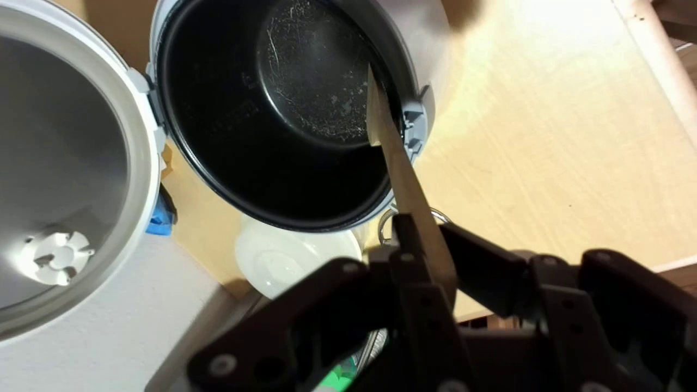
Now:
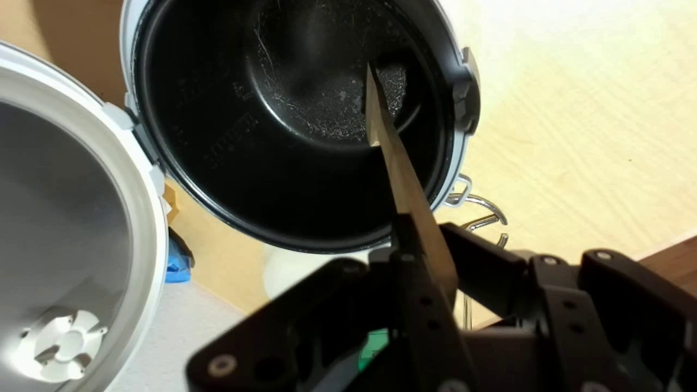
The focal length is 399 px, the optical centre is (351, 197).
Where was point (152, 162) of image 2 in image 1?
[158, 123]
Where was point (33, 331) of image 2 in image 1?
[36, 239]
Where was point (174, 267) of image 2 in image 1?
[158, 220]
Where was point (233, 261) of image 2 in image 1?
[213, 226]
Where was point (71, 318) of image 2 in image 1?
[67, 235]
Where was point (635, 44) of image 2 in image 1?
[587, 108]
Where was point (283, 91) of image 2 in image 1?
[284, 86]
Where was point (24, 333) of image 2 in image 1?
[28, 239]
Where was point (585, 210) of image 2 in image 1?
[527, 242]
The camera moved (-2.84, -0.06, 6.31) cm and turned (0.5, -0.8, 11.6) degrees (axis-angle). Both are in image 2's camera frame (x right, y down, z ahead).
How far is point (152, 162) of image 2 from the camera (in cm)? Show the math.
Match in image 1: (158, 123)
Lens distortion: small
With the camera's turn undone = (158, 123) rotated by (-0.5, 0.8, -11.6) degrees = (155, 166)
Shift in y = 166 - 162 = 4 px, too small to triangulate
Estimated depth ~ 34.0 cm
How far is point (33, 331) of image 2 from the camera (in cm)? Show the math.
Match in image 1: (36, 239)
Lens distortion: small
With the camera's turn undone = (36, 239) rotated by (-0.5, 0.8, -11.6) degrees = (59, 303)
Shift in y = 303 - 331 = -28 px
Pixels from centre = 303 - 197 = 106 px
Depth = (focal length * move down - pixels from centre * move ahead) / shift = (399 * (-0.06) - 106 * 6.31) / (-28) = (-23.94 - 668.86) / (-28) = -692.8 / (-28) = 24.7 cm
